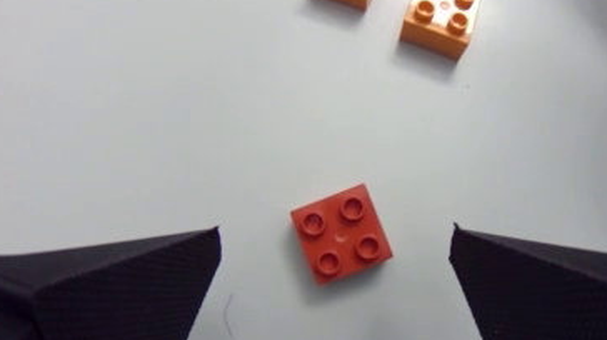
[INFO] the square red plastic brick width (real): 3.2 cm
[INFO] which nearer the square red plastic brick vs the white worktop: the square red plastic brick
